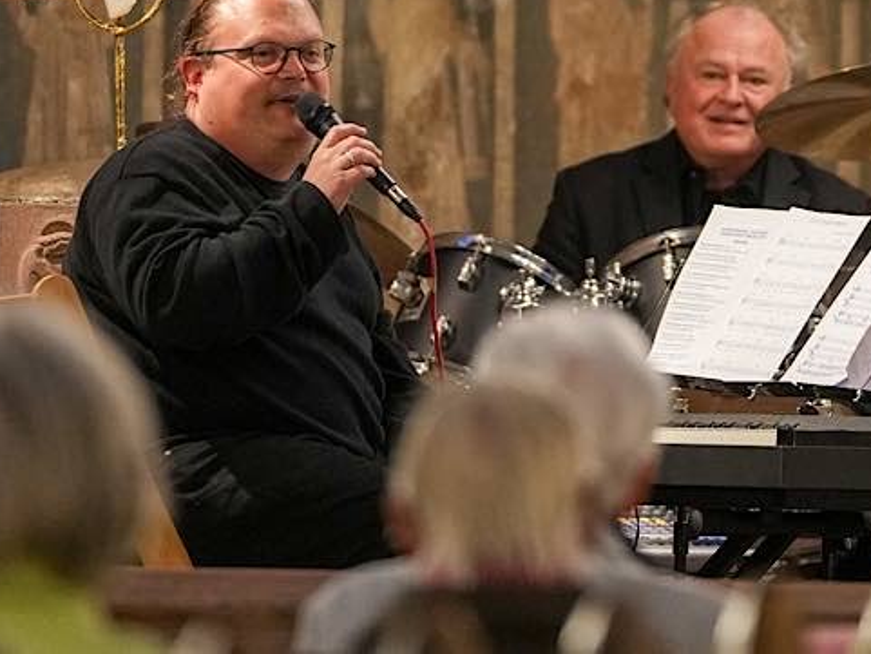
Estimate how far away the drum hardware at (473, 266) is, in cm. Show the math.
Endpoints: (485, 237), (462, 289)
Real size ≈ 16.3 cm
Size in the image = sqrt((485 - 462)^2 + (289 - 237)^2) = 57 px
Focal length ≈ 4730 px
Depth = focal length * real size / size in the image = 4730 * 16.3 / 57 = 1352.6 cm
